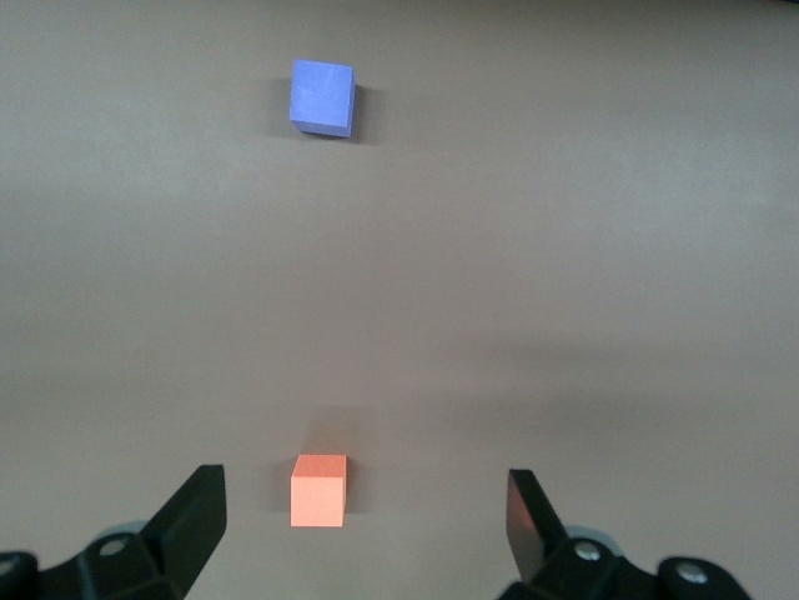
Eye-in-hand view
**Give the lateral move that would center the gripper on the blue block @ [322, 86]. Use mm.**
67 millimetres to the left

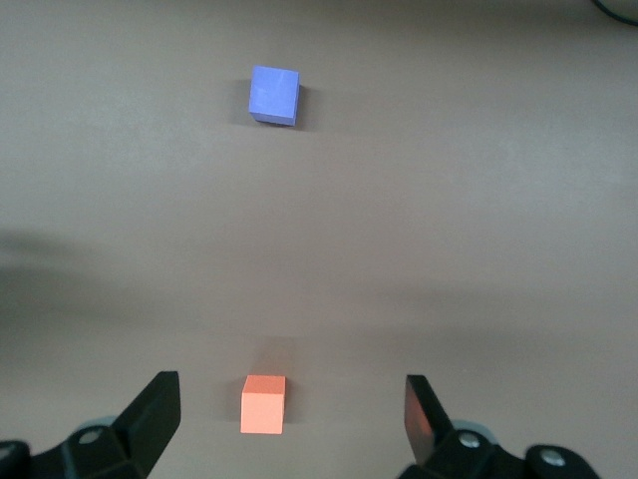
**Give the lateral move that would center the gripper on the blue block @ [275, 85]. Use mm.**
46 millimetres to the left

